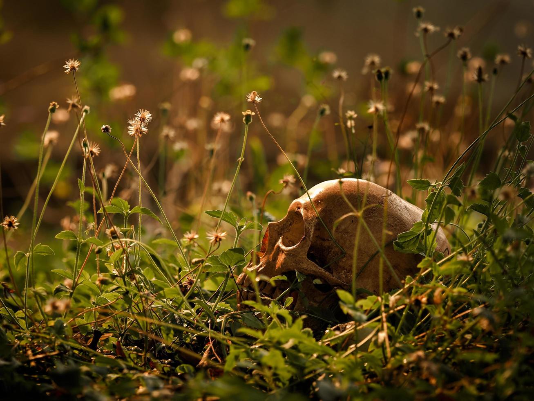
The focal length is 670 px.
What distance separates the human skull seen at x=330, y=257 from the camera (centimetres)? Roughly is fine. 60 centimetres.
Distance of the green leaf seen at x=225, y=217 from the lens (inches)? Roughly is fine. Close to 23 inches.
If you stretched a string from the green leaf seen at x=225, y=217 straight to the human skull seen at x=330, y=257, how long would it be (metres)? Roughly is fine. Looks like 0.10 metres.
